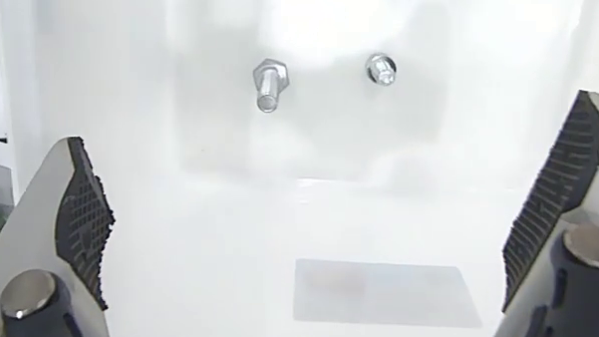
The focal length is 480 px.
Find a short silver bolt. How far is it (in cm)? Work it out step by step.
Pixel: (269, 74)
Edges: (269, 58), (275, 110)
Size in the image = sqrt((275 - 269)**2 + (110 - 58)**2) = 52 px
Physical size ~ 2.2 cm
Distance = focal length * physical size / size in the image = 480 * 2.2 / 52 = 20.3 cm
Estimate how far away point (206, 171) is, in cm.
22.0
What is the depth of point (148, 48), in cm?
19.9
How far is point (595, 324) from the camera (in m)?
0.071
